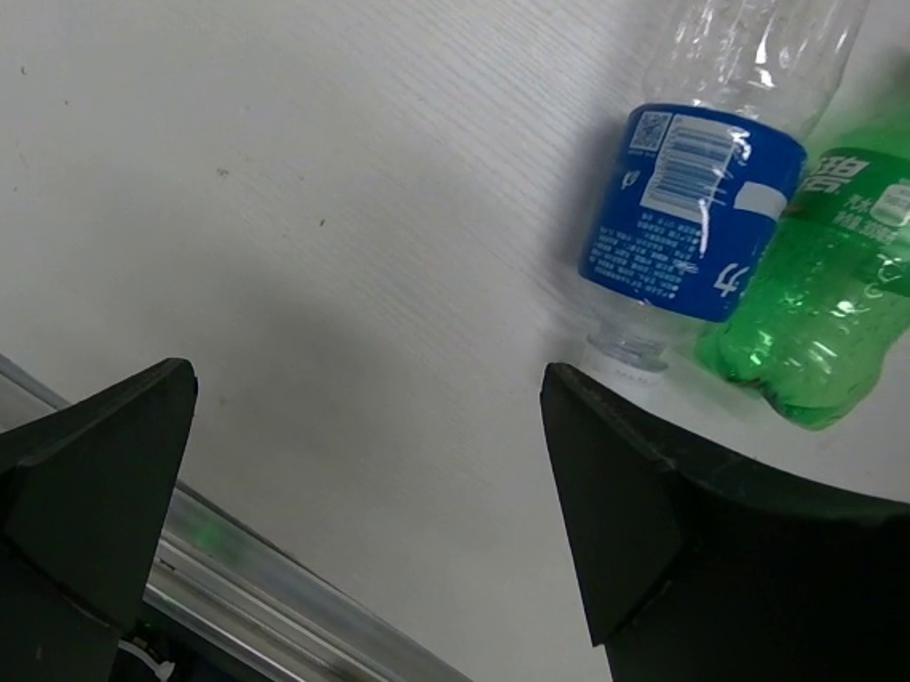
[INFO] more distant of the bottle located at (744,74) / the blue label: the bottle
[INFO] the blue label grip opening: 2.2 in
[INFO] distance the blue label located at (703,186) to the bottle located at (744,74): 3.4 in
